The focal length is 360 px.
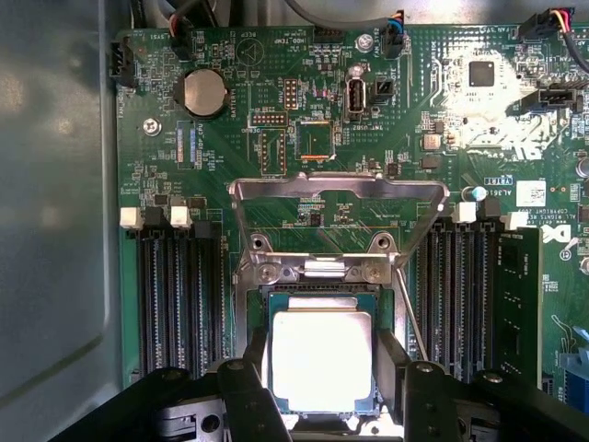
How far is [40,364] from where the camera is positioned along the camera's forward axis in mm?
116

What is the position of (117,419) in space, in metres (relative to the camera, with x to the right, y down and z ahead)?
(-0.039, 0.042, 0.078)

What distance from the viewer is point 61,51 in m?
0.127

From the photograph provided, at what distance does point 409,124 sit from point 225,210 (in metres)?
0.090

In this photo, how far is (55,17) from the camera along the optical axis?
12.4 centimetres

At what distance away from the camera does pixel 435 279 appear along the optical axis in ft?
0.521

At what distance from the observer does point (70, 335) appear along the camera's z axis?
132 millimetres

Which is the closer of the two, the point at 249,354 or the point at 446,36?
the point at 249,354

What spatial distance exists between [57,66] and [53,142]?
27 millimetres

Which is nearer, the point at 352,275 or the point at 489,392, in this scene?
the point at 489,392

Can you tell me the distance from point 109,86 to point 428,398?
16.8cm

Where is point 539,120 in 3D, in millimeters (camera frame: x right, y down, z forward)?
(109, -47, 159)

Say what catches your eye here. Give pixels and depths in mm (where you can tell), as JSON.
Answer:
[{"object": "large green motherboard", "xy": [276, 138], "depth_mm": 161}, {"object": "small flat square cpu", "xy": [320, 354], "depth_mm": 139}, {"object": "bare metal load plate", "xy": [336, 189]}]

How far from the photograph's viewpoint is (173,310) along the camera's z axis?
0.528ft

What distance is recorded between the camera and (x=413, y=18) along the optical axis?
6.73 inches

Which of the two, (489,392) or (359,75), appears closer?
(489,392)

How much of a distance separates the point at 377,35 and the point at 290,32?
1.52 inches

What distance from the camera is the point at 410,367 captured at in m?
0.104
